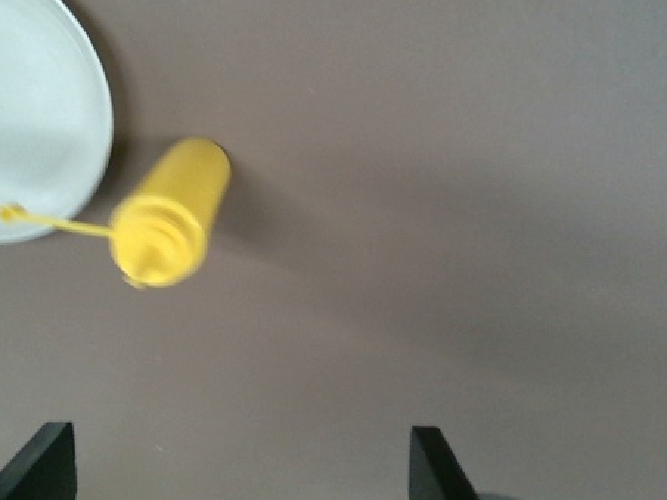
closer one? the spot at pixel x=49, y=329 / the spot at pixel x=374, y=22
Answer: the spot at pixel x=374, y=22
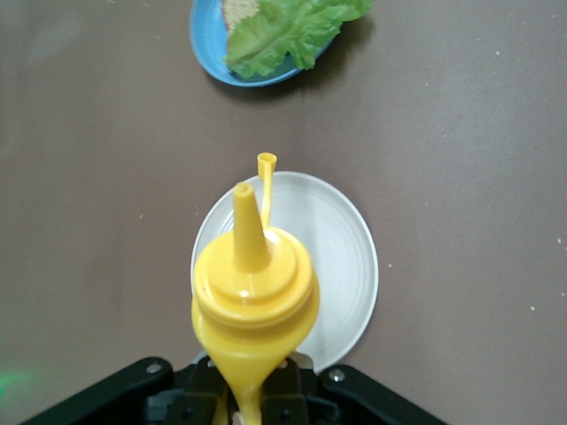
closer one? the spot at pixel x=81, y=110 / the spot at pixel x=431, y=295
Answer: the spot at pixel x=431, y=295
